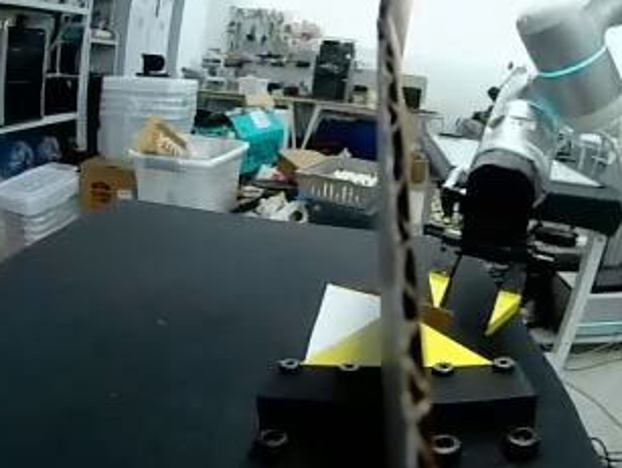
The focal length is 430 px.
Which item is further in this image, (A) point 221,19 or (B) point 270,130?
(A) point 221,19

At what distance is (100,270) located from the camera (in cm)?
51.1

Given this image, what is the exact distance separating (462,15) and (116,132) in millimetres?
4192

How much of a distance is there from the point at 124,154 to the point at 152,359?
1672mm

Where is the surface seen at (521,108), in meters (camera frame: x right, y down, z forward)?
(0.264, -0.157, 0.477)

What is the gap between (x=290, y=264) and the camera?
1.951 feet

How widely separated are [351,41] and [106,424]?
4.646 m

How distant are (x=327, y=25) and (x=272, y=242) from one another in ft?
15.266

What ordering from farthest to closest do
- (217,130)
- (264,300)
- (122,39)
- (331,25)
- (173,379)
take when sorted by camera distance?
(331,25) > (122,39) > (217,130) > (264,300) > (173,379)

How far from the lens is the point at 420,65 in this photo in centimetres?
452.3

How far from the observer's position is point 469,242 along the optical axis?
1.330ft

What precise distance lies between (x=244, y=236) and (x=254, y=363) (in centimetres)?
31.5

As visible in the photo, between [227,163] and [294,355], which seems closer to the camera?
[294,355]

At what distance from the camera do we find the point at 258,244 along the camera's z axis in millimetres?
650

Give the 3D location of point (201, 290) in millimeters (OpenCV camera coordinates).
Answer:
(-132, 70, 502)

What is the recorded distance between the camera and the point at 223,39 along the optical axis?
483.5 centimetres

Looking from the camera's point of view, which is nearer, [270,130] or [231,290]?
[231,290]

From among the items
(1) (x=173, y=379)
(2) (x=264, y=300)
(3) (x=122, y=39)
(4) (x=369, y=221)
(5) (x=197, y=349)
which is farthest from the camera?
(3) (x=122, y=39)

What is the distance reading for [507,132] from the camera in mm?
452

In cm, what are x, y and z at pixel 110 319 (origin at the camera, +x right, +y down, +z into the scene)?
(-21.7, 9.5, 41.8)

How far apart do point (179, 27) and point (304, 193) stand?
3888 millimetres

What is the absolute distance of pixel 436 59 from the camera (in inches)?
176.11

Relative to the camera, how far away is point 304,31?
15.286 ft
